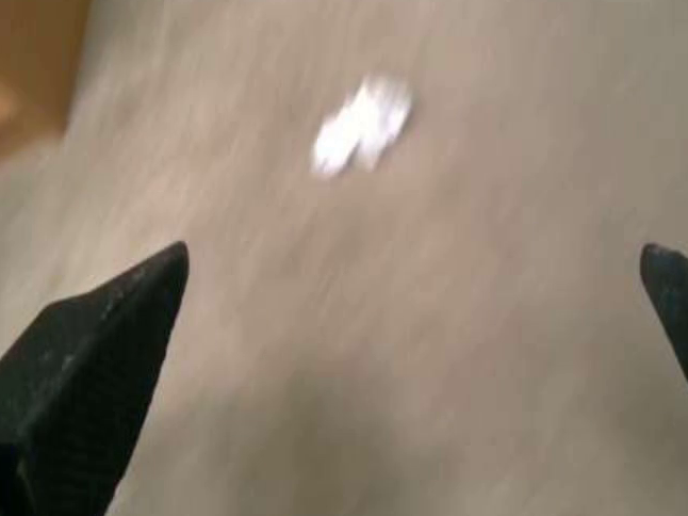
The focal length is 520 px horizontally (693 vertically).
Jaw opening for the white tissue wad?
7.3cm

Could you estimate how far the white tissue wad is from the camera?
62.0cm

